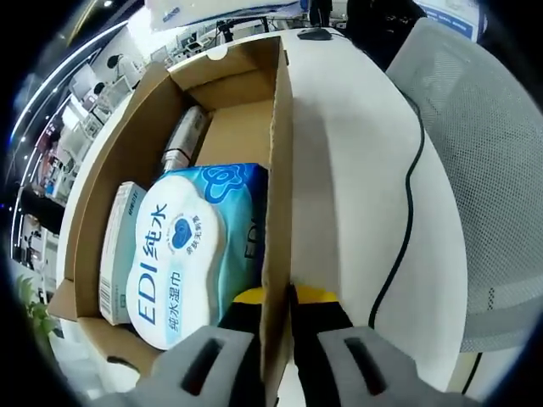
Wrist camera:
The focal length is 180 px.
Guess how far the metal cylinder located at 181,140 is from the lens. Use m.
0.165
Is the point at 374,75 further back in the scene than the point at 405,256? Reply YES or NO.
YES
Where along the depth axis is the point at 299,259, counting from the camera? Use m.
0.125
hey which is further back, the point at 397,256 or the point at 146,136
point at 146,136
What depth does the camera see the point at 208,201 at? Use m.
0.096
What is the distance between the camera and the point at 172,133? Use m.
0.172
